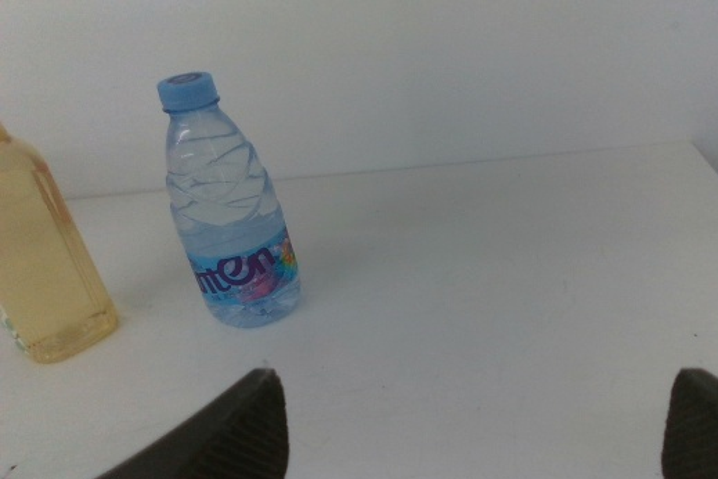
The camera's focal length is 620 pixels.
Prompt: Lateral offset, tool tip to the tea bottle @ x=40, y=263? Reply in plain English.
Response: The left/right gap between the gripper fingers and the tea bottle @ x=40, y=263 measures 25.9 centimeters left.

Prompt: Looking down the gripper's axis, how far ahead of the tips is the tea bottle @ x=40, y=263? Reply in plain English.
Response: The along-axis distance from the fingertips to the tea bottle @ x=40, y=263 works out to 26.3 centimeters.

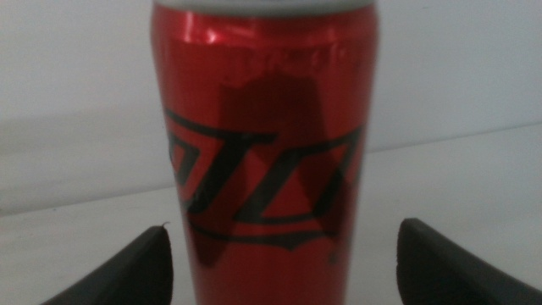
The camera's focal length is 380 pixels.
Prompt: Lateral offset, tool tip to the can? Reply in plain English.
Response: The left/right gap between the gripper fingers and the can measures 0.9 centimeters left.

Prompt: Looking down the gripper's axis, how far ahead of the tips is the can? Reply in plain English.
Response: The along-axis distance from the fingertips to the can works out to 16.0 centimeters.

